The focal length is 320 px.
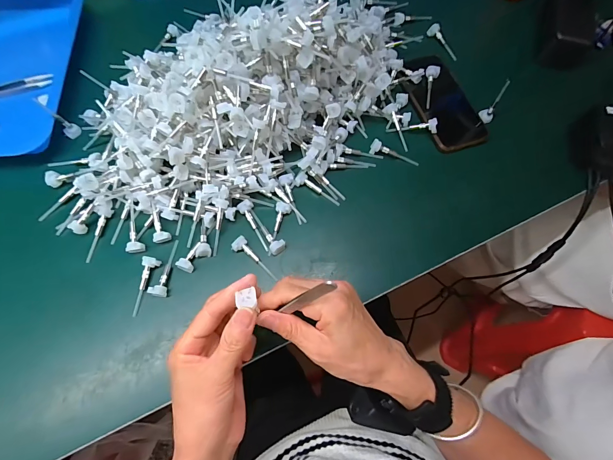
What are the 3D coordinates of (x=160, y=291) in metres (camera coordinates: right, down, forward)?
(-0.159, 0.066, 0.346)

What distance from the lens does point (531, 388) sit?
58.4cm

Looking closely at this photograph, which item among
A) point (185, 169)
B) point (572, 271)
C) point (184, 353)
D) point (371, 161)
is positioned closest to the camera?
point (184, 353)

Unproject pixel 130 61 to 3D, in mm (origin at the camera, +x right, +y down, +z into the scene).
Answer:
(-219, -209, 396)

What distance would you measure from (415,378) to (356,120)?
1.061 feet

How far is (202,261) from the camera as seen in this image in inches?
14.50

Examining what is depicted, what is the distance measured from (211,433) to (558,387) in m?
0.602

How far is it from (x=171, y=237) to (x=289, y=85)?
22.9cm

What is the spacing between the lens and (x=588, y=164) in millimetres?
414

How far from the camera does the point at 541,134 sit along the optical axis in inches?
18.12

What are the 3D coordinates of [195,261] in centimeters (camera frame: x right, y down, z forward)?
(-12.8, 3.6, 36.6)

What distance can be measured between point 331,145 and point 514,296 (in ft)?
1.983

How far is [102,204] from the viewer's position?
379 mm

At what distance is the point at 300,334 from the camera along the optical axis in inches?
10.36

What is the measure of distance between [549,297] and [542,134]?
1.222ft

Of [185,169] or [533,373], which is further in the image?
[533,373]

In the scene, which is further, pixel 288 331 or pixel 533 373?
pixel 533 373

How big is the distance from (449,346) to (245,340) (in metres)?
0.963

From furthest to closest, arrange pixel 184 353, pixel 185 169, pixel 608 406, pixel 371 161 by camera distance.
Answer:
pixel 608 406
pixel 371 161
pixel 185 169
pixel 184 353

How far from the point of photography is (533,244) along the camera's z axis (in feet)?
1.924

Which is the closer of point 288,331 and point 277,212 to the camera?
point 288,331

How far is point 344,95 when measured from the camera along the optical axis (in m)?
0.427

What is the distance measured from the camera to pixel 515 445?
29.4cm
